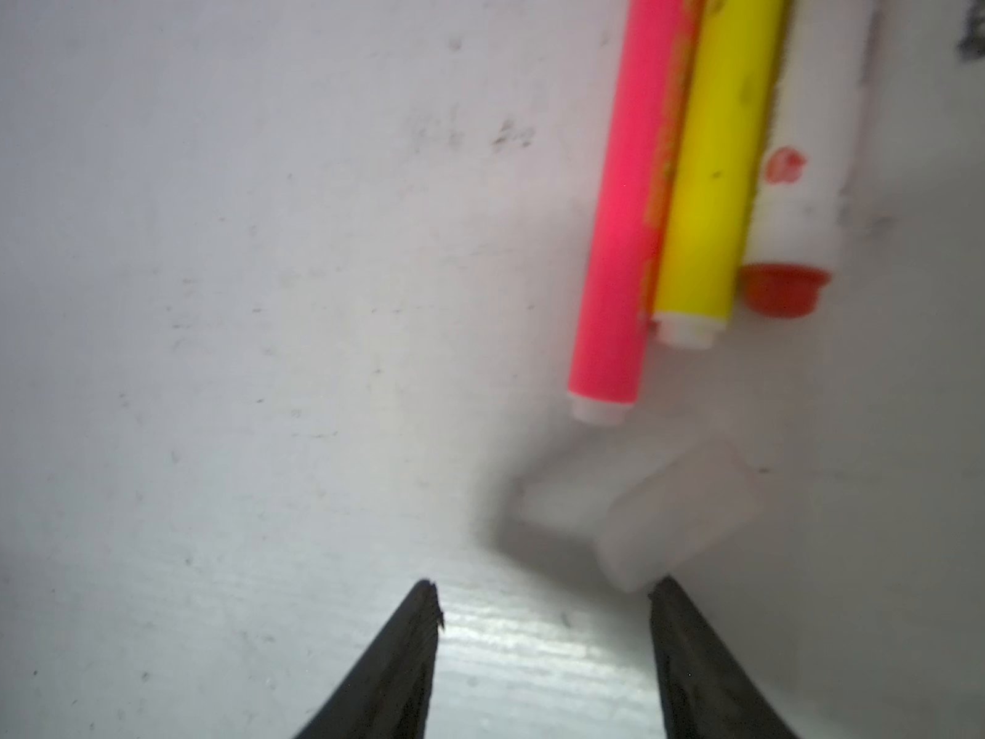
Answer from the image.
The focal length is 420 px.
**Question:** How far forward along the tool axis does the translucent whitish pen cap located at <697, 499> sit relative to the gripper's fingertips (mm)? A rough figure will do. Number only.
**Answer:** 10

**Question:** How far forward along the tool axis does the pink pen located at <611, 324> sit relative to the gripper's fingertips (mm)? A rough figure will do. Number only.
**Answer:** 19

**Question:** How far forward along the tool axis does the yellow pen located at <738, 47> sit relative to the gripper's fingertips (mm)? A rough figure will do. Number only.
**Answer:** 34

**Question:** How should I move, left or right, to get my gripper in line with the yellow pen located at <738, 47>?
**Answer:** right

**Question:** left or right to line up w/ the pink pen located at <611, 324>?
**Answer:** right

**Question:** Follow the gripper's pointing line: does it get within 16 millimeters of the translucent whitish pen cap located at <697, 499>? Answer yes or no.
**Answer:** No

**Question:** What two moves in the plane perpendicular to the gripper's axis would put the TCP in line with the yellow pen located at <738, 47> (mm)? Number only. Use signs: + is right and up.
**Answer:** (38, 102)

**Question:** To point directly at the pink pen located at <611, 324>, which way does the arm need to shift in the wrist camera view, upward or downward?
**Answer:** up

